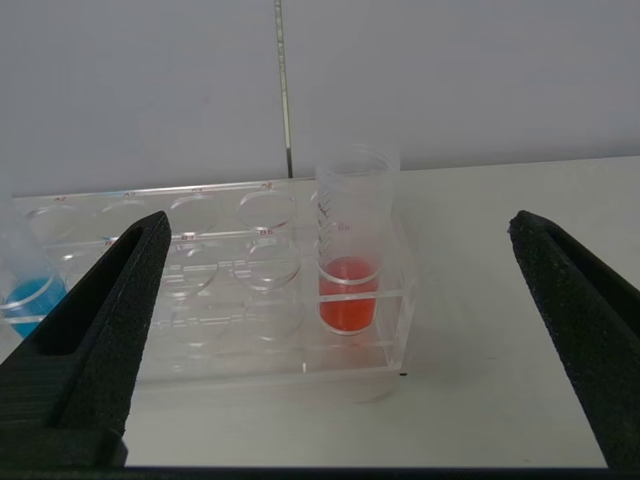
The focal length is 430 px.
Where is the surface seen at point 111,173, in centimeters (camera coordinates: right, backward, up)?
(-17.1, -34.6, 5.5)

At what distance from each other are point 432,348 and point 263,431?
0.11 m

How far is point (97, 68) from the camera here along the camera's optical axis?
28.5 cm

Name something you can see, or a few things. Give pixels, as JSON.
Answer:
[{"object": "red-pigment tube", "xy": [350, 267]}]

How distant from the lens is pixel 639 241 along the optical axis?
32.4 cm

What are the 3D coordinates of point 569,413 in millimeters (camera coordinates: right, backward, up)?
(130, -229, -91)

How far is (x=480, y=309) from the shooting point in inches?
11.00

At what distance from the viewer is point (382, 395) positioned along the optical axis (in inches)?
9.33

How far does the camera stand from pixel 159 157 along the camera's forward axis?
0.34 meters

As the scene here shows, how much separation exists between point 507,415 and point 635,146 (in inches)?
12.02

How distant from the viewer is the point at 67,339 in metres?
0.08

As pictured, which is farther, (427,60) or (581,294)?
(427,60)

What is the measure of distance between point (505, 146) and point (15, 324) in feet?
1.24

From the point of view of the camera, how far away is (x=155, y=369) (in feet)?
0.81

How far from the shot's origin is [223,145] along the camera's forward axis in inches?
13.41

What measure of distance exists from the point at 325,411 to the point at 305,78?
224mm

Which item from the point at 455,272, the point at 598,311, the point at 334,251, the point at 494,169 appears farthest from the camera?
the point at 494,169

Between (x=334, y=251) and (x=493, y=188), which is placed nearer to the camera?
(x=334, y=251)
